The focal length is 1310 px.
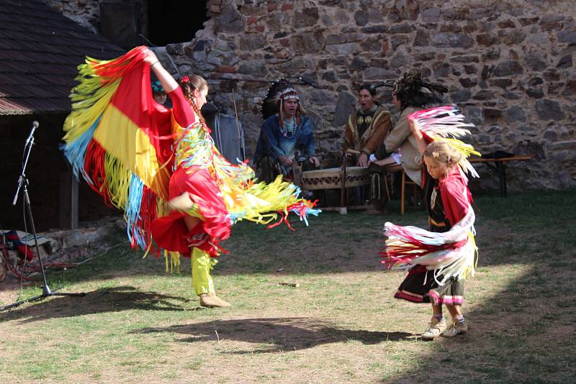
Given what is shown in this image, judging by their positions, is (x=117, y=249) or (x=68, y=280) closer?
(x=68, y=280)

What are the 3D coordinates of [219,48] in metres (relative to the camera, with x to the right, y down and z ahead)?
(-1.06, -2.22, 20.21)

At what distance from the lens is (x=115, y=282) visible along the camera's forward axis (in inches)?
460

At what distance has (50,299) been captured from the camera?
1074cm

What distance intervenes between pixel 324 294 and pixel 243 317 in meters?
1.27

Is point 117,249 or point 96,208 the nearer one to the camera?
point 117,249

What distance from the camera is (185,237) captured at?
9735mm

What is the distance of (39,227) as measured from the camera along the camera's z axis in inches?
731

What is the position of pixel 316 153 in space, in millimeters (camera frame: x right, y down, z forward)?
(427, -578, 19585)

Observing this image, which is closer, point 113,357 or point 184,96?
point 113,357

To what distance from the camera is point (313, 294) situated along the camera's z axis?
34.3 feet

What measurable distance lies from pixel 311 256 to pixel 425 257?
5.19 metres

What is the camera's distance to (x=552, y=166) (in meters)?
17.9

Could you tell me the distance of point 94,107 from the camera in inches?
395

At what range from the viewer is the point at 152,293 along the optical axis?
35.8 ft

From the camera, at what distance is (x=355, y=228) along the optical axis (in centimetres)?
1487

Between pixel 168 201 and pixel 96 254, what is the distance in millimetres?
4655

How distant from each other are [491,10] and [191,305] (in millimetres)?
9432

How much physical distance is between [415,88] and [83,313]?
611cm

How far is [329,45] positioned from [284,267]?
7.68 meters

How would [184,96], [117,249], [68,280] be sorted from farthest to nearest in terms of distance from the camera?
[117,249] → [68,280] → [184,96]

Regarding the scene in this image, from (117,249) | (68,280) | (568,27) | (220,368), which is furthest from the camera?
(568,27)

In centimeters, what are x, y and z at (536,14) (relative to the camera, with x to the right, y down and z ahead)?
(339, -243, 1780)
